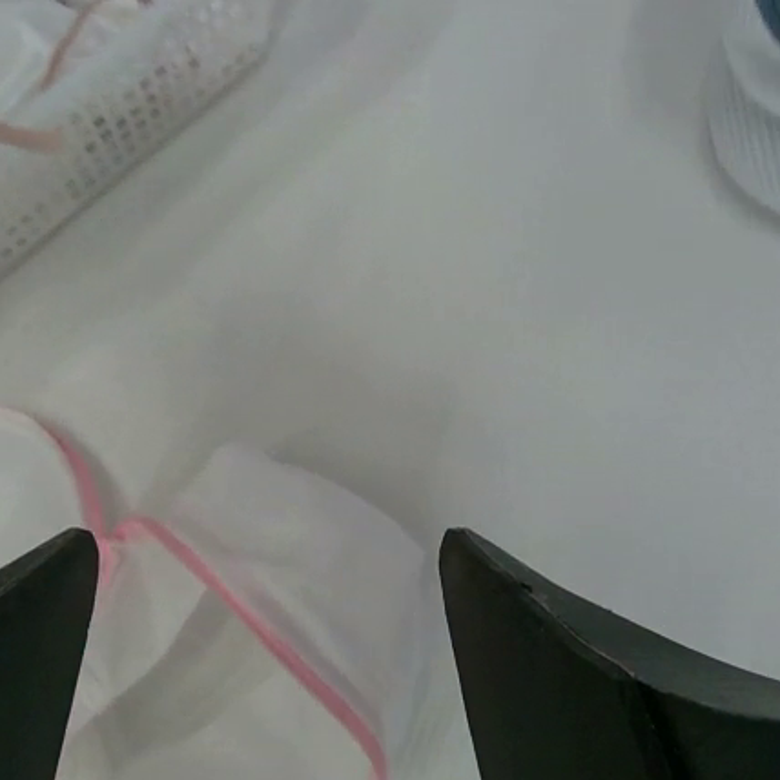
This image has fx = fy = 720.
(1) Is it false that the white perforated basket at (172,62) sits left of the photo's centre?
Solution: No
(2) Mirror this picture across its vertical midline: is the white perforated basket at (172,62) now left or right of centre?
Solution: Right
